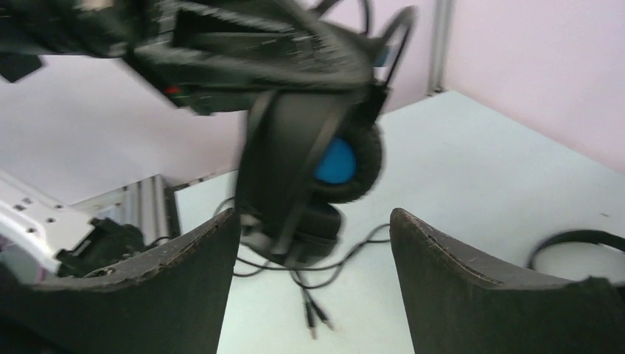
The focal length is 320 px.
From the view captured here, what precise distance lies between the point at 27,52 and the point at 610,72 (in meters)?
0.702

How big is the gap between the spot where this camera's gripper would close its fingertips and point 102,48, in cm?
13.0

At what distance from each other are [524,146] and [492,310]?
25.91 inches

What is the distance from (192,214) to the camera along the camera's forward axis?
586 mm

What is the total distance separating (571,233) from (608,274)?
0.061 m

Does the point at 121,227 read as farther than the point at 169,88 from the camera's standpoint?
Yes

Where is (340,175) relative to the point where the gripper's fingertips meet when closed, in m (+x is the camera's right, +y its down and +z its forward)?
(0.024, -0.019, 0.137)

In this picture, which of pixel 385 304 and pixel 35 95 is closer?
pixel 385 304

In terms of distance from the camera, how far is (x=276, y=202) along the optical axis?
6.30 inches

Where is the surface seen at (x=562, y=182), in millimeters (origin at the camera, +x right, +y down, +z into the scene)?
(413, 8, 523)

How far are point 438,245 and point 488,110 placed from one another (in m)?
0.727

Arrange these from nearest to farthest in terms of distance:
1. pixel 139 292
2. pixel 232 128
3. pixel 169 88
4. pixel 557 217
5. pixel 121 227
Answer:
pixel 139 292, pixel 169 88, pixel 121 227, pixel 557 217, pixel 232 128

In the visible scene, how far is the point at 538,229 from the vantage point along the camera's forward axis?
46.2 cm

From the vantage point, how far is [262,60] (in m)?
0.130

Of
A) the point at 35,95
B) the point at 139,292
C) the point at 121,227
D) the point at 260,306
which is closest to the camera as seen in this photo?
the point at 139,292

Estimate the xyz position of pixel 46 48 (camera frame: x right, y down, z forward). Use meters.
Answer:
(-0.133, -0.064, 0.155)

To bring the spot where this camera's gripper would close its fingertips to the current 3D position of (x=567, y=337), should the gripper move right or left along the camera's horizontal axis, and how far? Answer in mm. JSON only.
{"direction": "right", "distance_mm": 39}

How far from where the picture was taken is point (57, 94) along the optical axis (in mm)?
536

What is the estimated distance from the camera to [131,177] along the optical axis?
671 millimetres

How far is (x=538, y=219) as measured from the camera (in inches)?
18.72

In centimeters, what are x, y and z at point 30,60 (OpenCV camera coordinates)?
(-17.0, -7.0, 18.8)

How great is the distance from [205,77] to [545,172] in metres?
0.609

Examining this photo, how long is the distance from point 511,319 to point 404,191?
515mm

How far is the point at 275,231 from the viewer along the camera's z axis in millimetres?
173

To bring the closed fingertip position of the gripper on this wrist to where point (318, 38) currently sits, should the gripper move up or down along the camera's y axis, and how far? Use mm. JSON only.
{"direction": "up", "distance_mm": 76}

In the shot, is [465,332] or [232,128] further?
[232,128]

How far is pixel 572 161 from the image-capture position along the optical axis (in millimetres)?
556
